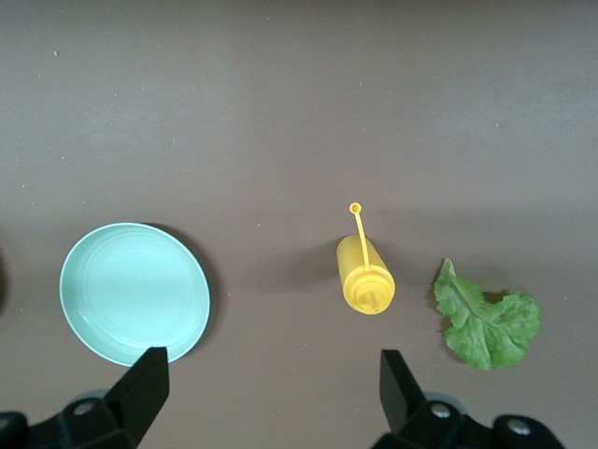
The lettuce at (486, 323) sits 402 millimetres from the gripper's fingertips.
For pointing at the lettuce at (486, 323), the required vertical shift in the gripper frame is down.
